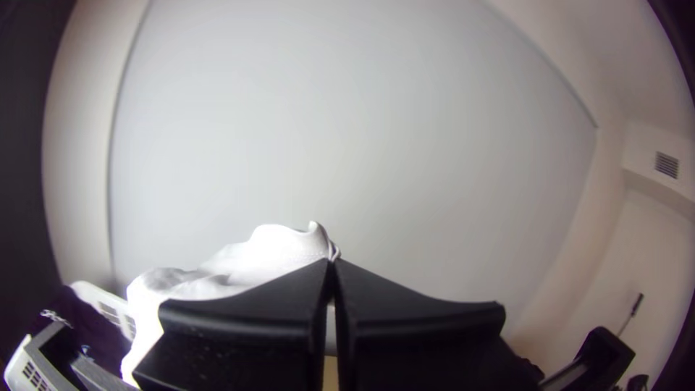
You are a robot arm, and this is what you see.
The picture puts the spot at pixel column 364, row 245 at a depth of 26.7 inches.
From where the picture was taken, the spot at pixel column 249, row 216 is about 25.3 inches away.
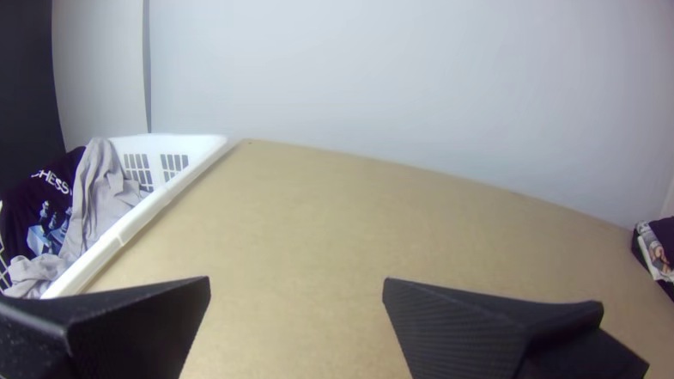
The picture puts the spot at pixel column 439, row 328 at a depth of 2.8 inches.
From where the picture was taken, the spot at pixel column 297, row 290 is about 10.3 inches away.
